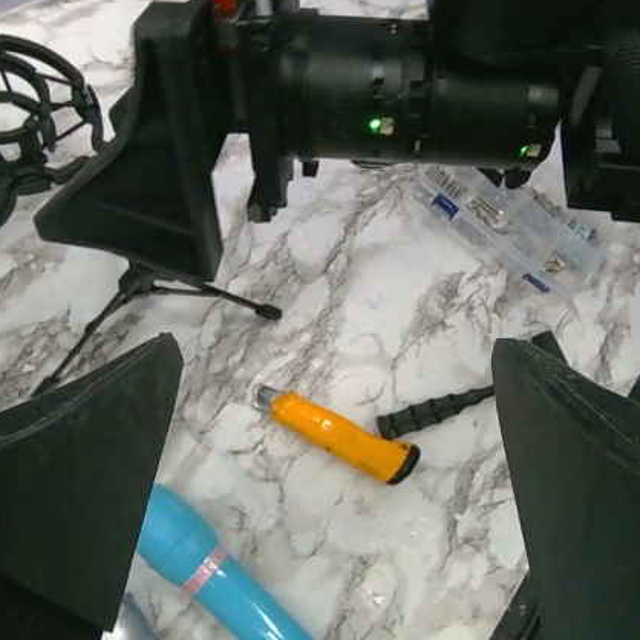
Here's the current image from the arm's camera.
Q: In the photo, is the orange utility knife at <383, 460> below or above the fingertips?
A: below
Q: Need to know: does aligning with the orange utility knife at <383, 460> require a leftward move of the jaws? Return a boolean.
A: false
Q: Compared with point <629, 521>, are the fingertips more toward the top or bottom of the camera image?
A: top
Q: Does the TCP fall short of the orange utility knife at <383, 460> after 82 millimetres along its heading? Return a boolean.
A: true
